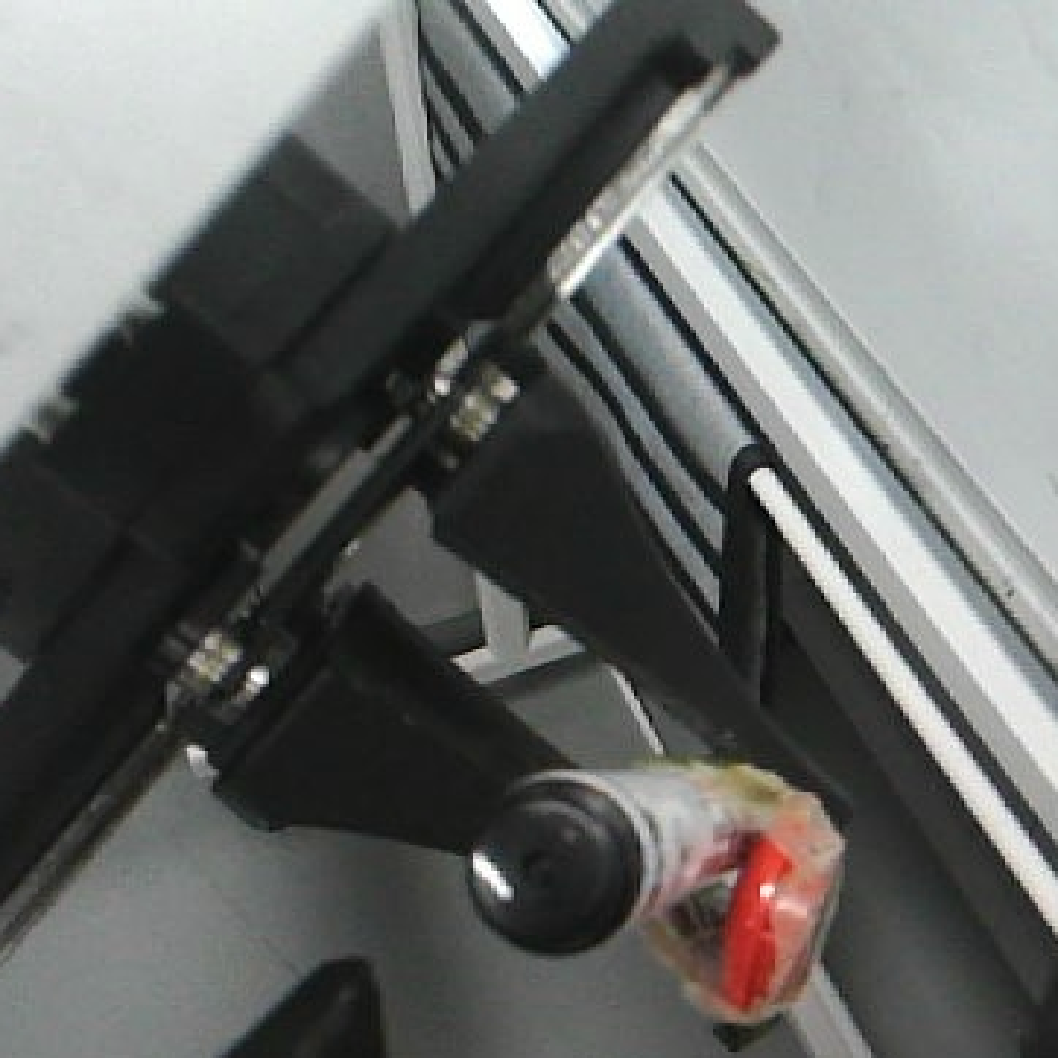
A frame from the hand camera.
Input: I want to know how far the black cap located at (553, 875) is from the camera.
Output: 113 mm
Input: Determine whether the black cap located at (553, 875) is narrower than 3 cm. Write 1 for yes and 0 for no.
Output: 1
